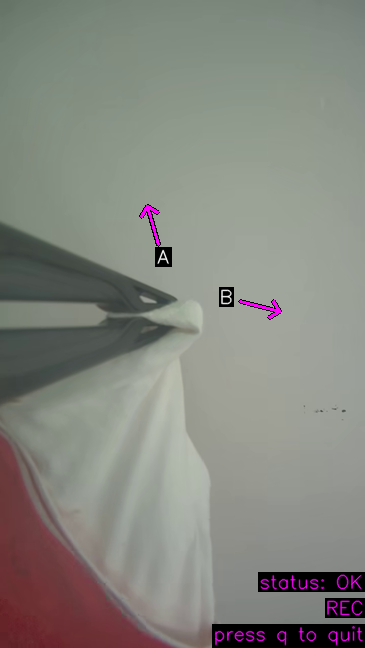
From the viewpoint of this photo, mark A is 46 centimeters away.
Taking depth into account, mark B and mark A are 32 centimeters apart.
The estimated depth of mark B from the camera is 46 centimeters.
